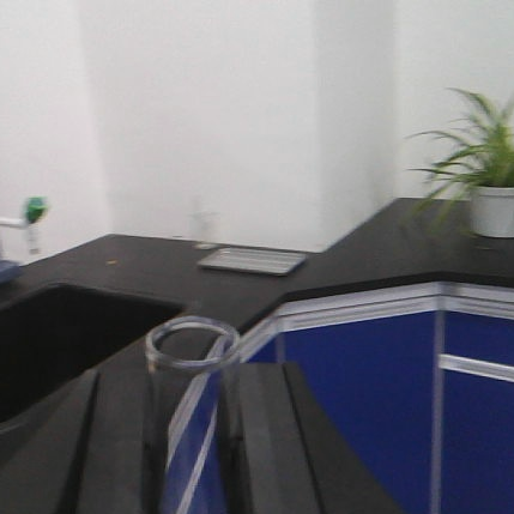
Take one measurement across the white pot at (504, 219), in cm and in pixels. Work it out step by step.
Physical size ≈ 12.5 cm
Endpoints: (504, 188), (505, 237)
Size in the image = √((505 − 504)² + (237 − 188)²) = 49 px
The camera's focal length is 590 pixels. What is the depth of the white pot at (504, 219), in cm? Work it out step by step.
Depth = focal length × physical size ÷ size in the image = 590 × 12.5 ÷ 49 = 150.5 cm
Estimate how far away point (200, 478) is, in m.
0.101
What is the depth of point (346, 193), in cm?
159.4
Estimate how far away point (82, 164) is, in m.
1.738
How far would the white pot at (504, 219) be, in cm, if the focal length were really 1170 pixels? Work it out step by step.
Depth = focal length × physical size ÷ size in the image = 1170 × 12.5 ÷ 49 = 298.5 cm
